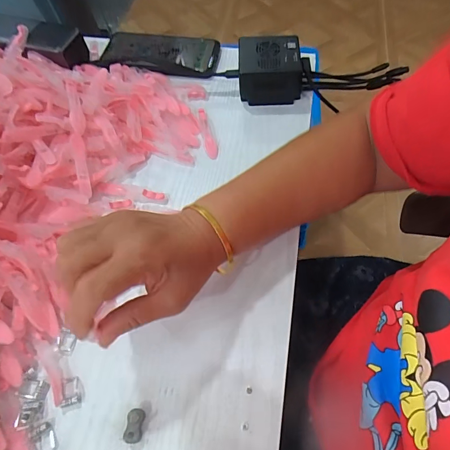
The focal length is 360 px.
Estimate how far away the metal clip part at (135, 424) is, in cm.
28.0
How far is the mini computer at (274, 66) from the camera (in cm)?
45.9
